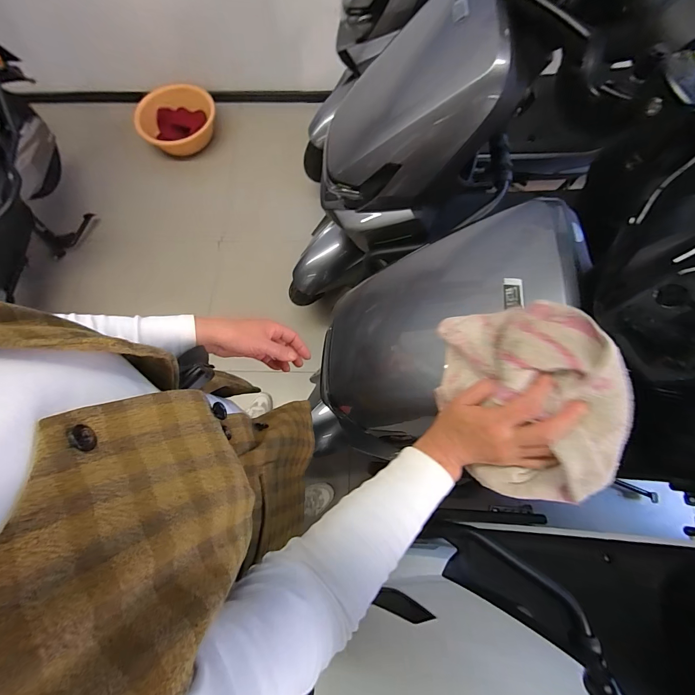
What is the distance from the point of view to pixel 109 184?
61.96 inches

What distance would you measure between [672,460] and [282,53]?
210.0 centimetres

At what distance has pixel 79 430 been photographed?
19.2cm

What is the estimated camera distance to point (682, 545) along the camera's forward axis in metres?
0.819

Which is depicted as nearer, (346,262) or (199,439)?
(199,439)

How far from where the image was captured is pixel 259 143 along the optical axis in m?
1.611

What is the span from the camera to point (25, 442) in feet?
0.575

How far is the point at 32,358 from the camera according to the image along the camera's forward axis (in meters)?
0.218

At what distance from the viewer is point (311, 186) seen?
1562 millimetres

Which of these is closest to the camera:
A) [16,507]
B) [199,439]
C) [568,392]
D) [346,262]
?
[16,507]

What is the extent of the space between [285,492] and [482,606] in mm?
287

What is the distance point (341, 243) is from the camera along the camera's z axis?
3.456ft

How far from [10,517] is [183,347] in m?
0.298

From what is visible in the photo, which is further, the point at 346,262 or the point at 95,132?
the point at 95,132

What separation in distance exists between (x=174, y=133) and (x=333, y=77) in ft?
2.564

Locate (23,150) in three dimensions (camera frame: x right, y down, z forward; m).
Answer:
(-1.221, -0.745, 1.288)

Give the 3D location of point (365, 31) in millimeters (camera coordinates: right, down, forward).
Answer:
(51, -884, 954)

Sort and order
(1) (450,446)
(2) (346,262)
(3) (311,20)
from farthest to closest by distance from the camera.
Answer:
(3) (311,20)
(2) (346,262)
(1) (450,446)

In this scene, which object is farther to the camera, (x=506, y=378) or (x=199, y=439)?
(x=506, y=378)

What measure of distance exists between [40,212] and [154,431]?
186.2 centimetres

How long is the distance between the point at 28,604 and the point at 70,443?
0.077 metres

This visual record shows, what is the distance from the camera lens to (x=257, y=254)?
1.490 metres

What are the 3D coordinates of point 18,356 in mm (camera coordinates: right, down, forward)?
(-207, 5, 214)
